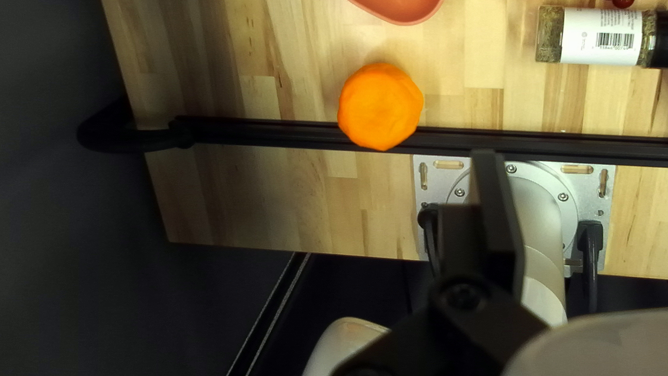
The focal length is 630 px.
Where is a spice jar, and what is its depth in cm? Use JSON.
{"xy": [587, 36], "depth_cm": 47.3}
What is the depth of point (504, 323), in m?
0.096
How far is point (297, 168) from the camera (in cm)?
63.1
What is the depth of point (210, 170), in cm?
65.0
